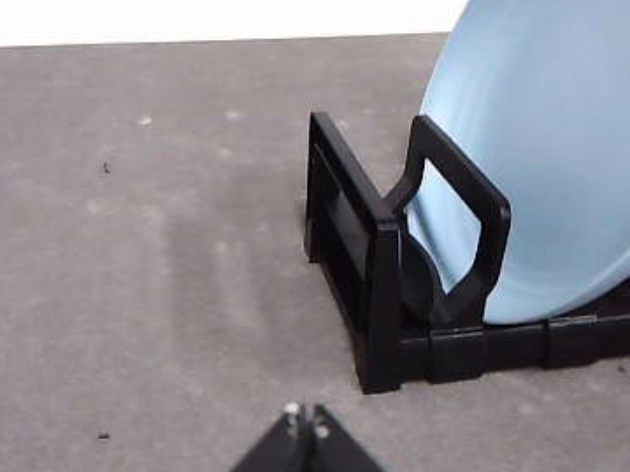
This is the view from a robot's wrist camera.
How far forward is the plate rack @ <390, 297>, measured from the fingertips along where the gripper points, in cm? Estimated 17.0 cm.
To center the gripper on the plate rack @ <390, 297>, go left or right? Looks like right.
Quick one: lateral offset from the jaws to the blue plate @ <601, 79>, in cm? Looks like 12.7 cm right.
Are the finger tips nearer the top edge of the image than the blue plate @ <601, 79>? No.
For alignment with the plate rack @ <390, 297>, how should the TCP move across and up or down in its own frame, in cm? The gripper should go 3.3 cm right and 4.6 cm down.
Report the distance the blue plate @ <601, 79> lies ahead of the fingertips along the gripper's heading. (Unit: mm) Roughly 237 mm.
